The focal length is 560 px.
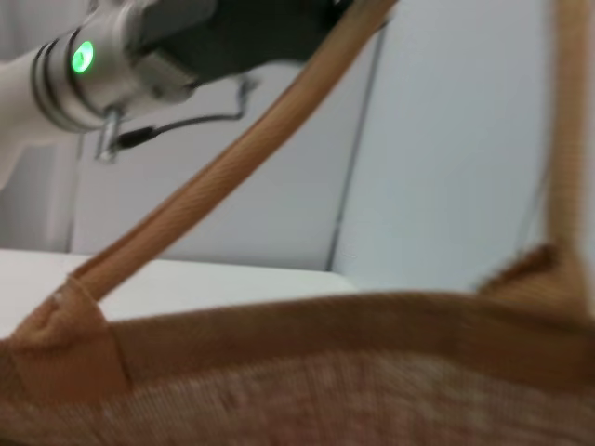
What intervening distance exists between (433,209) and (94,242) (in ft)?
1.522

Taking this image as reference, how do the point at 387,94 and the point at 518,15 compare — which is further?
the point at 387,94

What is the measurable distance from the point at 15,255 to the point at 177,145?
25.4cm

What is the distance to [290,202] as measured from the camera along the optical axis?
0.867m

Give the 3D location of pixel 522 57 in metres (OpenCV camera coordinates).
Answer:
(0.218, -0.168, 0.569)

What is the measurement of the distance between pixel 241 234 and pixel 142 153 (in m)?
0.188

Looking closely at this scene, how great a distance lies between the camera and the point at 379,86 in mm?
828

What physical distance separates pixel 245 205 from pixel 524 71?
43.0 cm

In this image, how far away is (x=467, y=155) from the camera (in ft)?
2.074

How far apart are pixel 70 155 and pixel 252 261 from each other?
30.2cm

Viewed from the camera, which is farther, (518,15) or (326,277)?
(326,277)

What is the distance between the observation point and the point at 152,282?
2.405 ft

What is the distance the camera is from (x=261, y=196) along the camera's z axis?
844 mm

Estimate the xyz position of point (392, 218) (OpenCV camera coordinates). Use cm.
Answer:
(12.0, -0.7, 75.9)

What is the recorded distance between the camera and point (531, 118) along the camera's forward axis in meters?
0.549

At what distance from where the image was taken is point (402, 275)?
0.726 meters

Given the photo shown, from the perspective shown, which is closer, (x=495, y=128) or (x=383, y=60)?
(x=495, y=128)

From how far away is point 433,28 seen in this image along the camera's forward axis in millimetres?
719

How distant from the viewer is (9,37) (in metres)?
0.704

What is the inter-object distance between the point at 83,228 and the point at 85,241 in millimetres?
20

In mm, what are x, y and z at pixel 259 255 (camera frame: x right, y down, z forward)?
(-69, 50, 880)
